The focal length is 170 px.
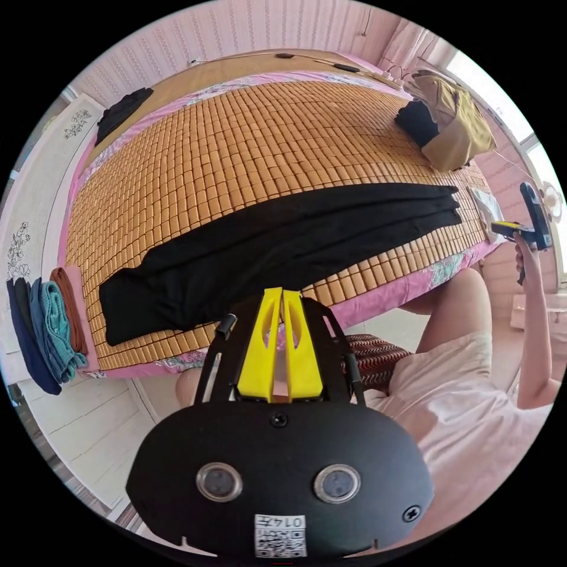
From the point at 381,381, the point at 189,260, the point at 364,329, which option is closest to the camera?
the point at 189,260

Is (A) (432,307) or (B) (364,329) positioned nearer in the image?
(A) (432,307)

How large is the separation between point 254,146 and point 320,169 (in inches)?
7.25

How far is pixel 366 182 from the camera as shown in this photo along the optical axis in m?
0.334

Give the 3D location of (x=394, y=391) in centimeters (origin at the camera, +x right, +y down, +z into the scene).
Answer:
(24.5, 22.9, 28.3)

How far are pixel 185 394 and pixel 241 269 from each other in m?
0.300

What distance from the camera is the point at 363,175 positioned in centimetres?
33.3

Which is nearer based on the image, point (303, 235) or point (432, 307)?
point (303, 235)

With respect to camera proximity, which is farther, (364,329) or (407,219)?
(364,329)

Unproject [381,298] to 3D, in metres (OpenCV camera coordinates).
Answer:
(0.210, 0.021, 0.328)

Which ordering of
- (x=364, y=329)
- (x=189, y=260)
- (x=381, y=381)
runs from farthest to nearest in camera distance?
(x=364, y=329)
(x=381, y=381)
(x=189, y=260)

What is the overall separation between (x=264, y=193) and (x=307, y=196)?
0.093m

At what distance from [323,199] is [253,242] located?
0.568ft

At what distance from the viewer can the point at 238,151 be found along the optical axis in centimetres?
33.6

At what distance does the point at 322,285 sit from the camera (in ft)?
1.031

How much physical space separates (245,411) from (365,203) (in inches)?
15.91

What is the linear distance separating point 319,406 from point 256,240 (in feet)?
0.981

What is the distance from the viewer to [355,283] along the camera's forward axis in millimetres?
317

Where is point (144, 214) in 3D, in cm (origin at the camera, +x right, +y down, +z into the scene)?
(-37.4, -19.7, 32.1)

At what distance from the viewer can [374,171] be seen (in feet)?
1.093

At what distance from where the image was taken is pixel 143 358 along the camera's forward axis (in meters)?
0.304

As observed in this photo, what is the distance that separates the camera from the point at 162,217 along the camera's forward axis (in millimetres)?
319

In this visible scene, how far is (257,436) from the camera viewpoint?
4.0 cm
